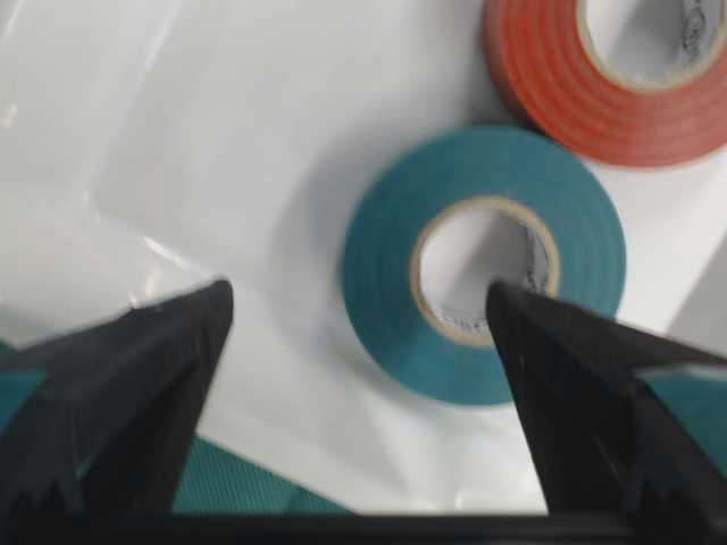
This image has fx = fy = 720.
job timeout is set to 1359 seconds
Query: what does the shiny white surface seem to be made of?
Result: glossy plastic, by the look of it
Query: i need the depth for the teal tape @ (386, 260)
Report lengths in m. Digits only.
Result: 0.184
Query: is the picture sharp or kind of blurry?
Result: it's a bit soft and blurry overall.
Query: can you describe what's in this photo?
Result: a teal roll of tape and part of a red one sit on a shiny white surface, with dark gripper fingers at the bottom and some green fabric-like material below.
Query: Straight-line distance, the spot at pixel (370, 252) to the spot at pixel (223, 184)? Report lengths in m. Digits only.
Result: 0.047
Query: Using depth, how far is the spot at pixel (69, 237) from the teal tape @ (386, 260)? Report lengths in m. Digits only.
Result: 0.081
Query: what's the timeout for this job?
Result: the timeout is 1359 seconds.
